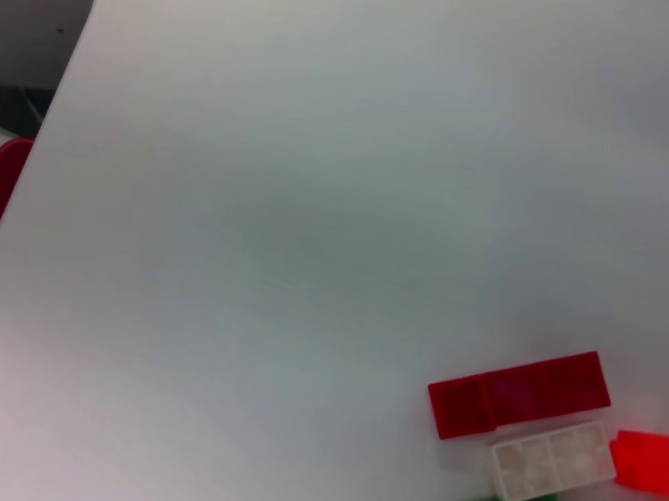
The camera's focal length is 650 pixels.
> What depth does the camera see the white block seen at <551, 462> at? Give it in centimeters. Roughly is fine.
That's 18 centimeters.
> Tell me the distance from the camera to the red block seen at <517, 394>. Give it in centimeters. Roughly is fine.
Estimated at 19 centimeters.
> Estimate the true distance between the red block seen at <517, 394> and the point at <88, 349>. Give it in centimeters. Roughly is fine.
Roughly 13 centimeters.
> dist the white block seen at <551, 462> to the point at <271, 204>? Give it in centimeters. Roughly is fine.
My estimate is 11 centimeters.
